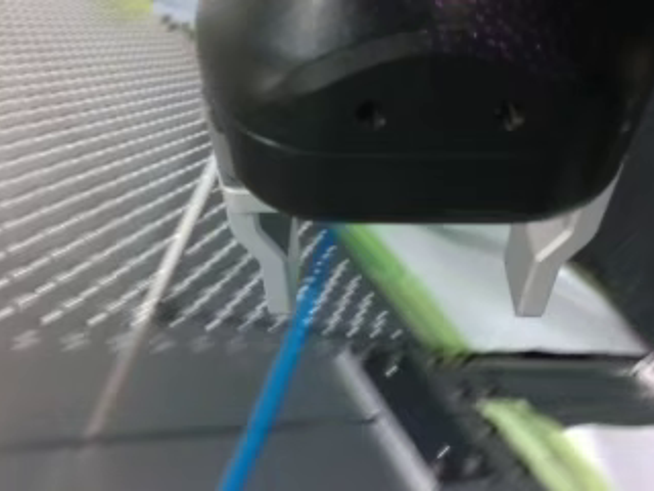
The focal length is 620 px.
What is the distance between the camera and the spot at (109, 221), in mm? 374 mm
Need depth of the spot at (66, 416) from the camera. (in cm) 24.2 cm
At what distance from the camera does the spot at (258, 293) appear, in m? 0.380 m
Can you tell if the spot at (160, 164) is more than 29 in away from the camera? Nope
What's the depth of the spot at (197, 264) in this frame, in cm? 37.6 cm
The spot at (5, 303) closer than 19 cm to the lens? Nope
